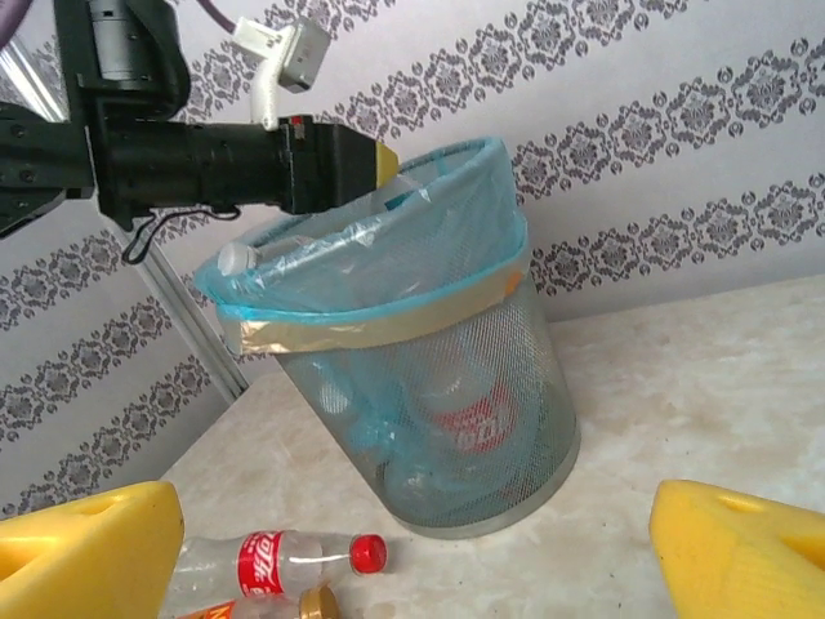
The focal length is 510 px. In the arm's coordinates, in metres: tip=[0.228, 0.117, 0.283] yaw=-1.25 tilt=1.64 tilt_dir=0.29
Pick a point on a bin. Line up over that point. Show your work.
Bin: at (402, 319)
Where the gripper would land: below the picture
Offset right in the picture ≈ -0.030 m
Offset up in the picture ≈ 0.232 m
Picture right, in the arm's axes = (cos(yaw), sin(yaw)) = (cos(-1.25), sin(-1.25)) = (0.315, -0.949)
Picture up, in the arm's axes = (-sin(yaw), cos(yaw)) = (0.949, 0.315)
Move = offset right × picture right + offset up × picture up = -0.030 × (0.315, -0.949) + 0.232 × (0.949, 0.315) = (0.211, 0.102) m
Goal = tip + move = (0.228, 0.117) + (0.211, 0.102) = (0.439, 0.219) m
Length of the move = √(0.211² + 0.102²) = 0.234 m
Lined up already (within 0.02 m)? 0.234 ≥ 0.02, so no
